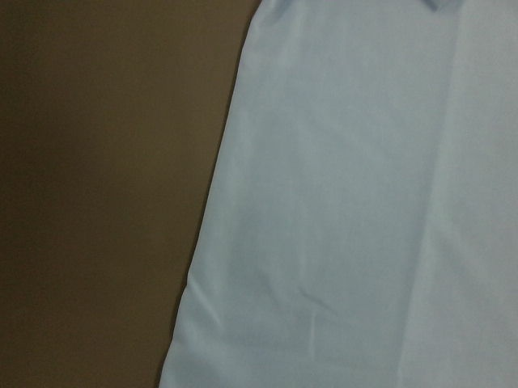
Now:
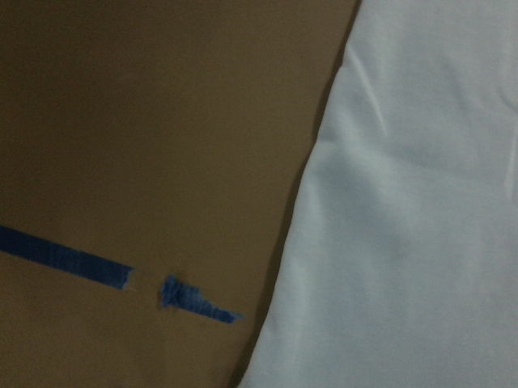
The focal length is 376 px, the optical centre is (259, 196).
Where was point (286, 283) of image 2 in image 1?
out of view
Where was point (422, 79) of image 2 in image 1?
[245, 287]
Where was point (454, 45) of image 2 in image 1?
[265, 260]
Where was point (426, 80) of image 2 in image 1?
[247, 287]
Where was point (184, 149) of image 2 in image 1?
[68, 364]
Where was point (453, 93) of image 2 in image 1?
[267, 293]
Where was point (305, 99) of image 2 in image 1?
[160, 313]
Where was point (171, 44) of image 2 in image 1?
[51, 286]
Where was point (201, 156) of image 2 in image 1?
[83, 367]
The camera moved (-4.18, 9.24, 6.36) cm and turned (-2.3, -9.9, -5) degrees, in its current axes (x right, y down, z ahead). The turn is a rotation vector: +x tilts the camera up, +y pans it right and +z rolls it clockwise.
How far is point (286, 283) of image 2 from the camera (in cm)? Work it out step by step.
Match in image 1: out of view, so can't triangulate
Depth by eye ≈ 15.6 cm
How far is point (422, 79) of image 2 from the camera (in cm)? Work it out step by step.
Match in image 1: (245, 287)
Lens distortion: small
Without the rotation = (245, 287) rotated by (2.3, 9.9, 5) degrees = (303, 273)
Parallax in y = 273 - 79 = 194 px
Pixels from centre = 273 - 196 = 77 px
Depth = (focal length × move down - pixels from centre × move ahead) / parallax = (376 × 9.24 - 77 × 6.36) / 194 = (3474.24 - 489.72) / 194 = 2984.52 / 194 = 15.4 cm
